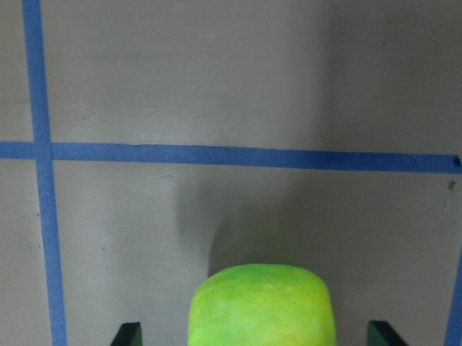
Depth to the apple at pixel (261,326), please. About 156 millimetres.
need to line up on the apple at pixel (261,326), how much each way Right by 2 millimetres, up by 2 millimetres.
